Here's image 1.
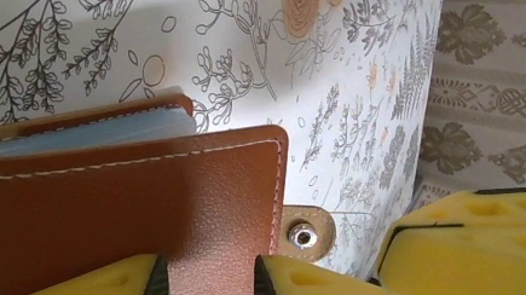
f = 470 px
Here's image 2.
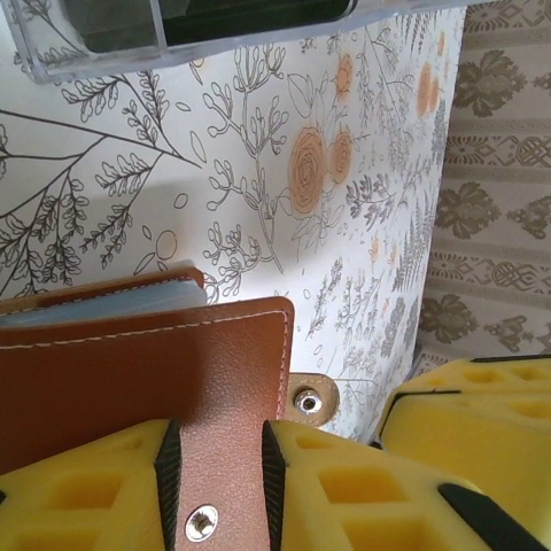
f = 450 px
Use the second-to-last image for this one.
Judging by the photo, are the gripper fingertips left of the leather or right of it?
right
